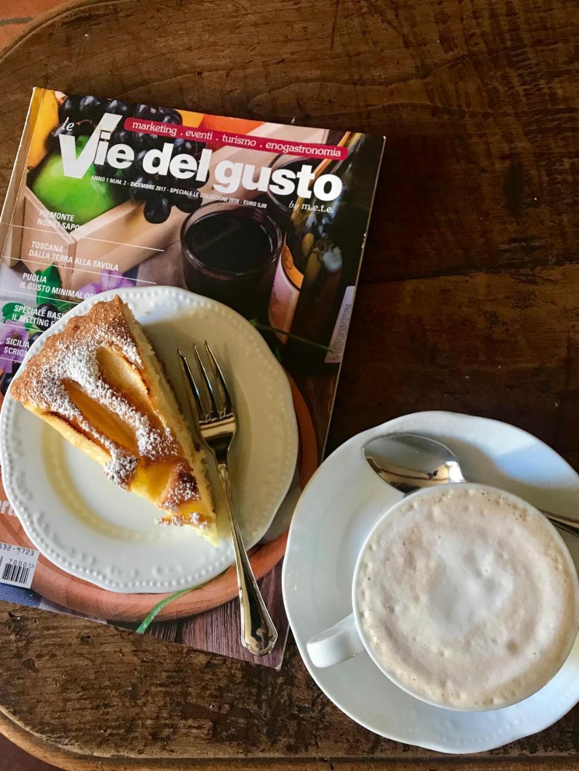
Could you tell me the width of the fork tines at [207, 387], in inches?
0.8 in
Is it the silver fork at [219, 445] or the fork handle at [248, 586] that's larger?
the silver fork
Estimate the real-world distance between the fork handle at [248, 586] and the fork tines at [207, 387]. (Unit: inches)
4.3 in
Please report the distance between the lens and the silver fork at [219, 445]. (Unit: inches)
19.0 in
